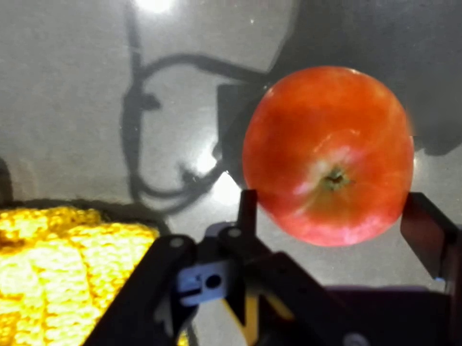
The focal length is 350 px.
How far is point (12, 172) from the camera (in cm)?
21.9
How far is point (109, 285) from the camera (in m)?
0.207
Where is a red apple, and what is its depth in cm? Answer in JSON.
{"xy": [328, 139], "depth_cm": 13.8}
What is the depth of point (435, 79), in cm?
21.1
